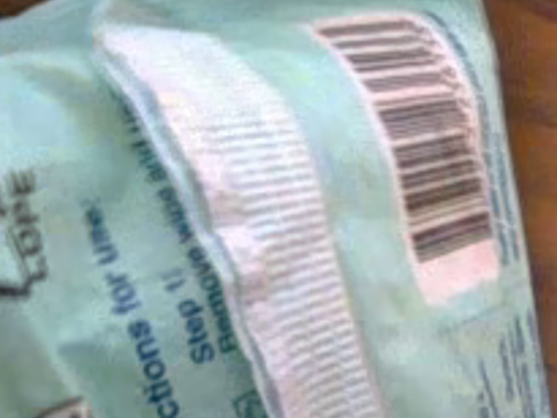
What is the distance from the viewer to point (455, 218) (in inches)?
2.99

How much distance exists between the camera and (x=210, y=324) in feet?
0.201

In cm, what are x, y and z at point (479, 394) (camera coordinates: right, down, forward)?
(1.8, 1.6, 7.6)

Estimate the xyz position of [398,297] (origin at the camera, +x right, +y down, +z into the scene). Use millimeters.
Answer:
(10, 7, 71)

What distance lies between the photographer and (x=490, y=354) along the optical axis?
3.04 inches

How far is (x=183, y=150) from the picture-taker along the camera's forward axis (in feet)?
0.200

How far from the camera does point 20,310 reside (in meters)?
0.058

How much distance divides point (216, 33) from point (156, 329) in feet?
0.078

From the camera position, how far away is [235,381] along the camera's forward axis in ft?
0.202

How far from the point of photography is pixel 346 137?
0.070m

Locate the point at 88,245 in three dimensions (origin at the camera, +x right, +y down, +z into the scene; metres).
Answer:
(-0.013, 0.003, 0.060)

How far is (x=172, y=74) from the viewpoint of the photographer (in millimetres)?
64

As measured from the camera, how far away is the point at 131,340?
6.0 centimetres
